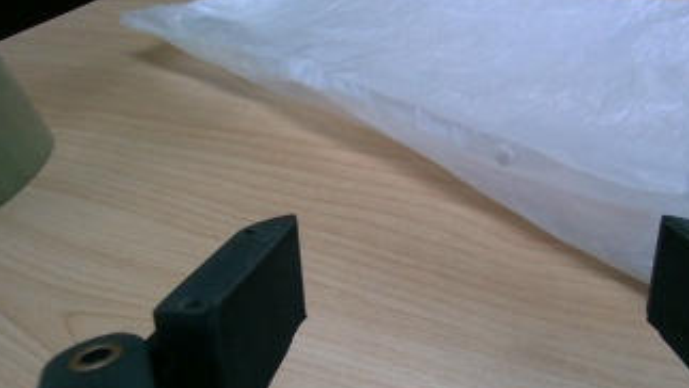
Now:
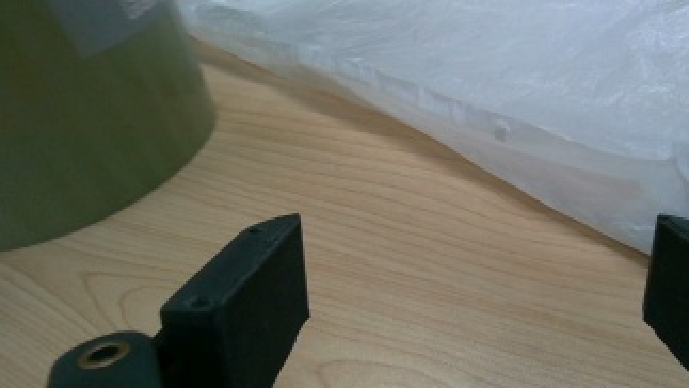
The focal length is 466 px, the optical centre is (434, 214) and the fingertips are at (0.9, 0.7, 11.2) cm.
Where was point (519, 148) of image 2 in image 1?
[523, 173]
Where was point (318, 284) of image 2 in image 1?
[314, 324]
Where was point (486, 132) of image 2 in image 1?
[488, 157]
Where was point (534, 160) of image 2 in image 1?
[539, 187]
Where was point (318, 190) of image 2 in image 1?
[312, 218]
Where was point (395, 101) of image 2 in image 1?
[391, 121]
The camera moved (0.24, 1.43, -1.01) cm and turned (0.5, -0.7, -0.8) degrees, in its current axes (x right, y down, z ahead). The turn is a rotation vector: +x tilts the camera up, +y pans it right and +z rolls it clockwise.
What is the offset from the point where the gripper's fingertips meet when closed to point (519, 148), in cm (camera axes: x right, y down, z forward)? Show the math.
Same point in image 1: (523, 173)
Lens distortion: small
Corrected for the turn = (523, 173) rotated by (-0.5, 0.7, 0.8) degrees = (529, 178)
Disparity in y = 178 - 148 = 30 px
Pixels from centre = 178 - 214 = -36 px
Depth = (focal length * move down - pixels from centre * move ahead) / disparity = (466 * 1.43 - (-36) * (-1.01)) / 30 = (666.38 - 36.36) / 30 = 630.02 / 30 = 21.0 cm
Right of the camera = (x - centre x) * depth / focal length = (519 - 434) * 21.0 / 466 = 3.8 cm
Down from the camera = (y - centre y) * depth / focal length = (148 - 214) * 21.0 / 466 = -3.0 cm
Offset = (right, down, depth) - fingertips = (3.8, -3.0, 21.0) - (0.9, 0.7, 11.2) = (2.9, -3.7, 9.8) cm
Between the fingers? no
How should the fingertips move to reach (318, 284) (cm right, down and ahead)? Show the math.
Same point in image 1: (314, 324)
Lens distortion: small
Corrected for the turn = (314, 324) rotated by (-0.5, 0.7, 0.8) degrees = (318, 326)
Disparity in y = 326 - 284 = 42 px
Pixels from centre = 326 - 214 = 112 px
Depth = (focal length * move down - pixels from centre * move ahead) / disparity = (466 * 1.43 - 112 * (-1.01)) / 42 = (666.38 - (-113.12)) / 42 = 779.5 / 42 = 18.6 cm
Right of the camera = (x - centre x) * depth / focal length = (318 - 434) * 18.6 / 466 = -4.6 cm
Down from the camera = (y - centre y) * depth / focal length = (284 - 214) * 18.6 / 466 = 2.8 cm
Offset = (right, down, depth) - fingertips = (-4.6, 2.8, 18.6) - (0.9, 0.7, 11.2) = (-5.5, 2.1, 7.4) cm
Between the fingers? no
